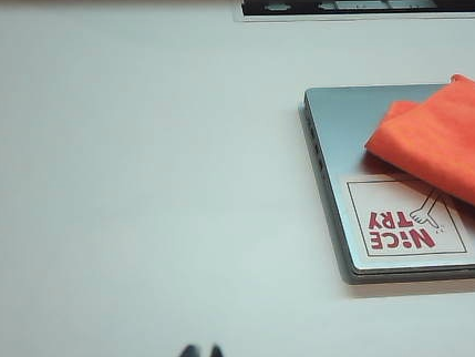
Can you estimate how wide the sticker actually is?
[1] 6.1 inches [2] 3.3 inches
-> 2
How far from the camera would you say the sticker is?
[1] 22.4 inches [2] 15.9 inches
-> 2
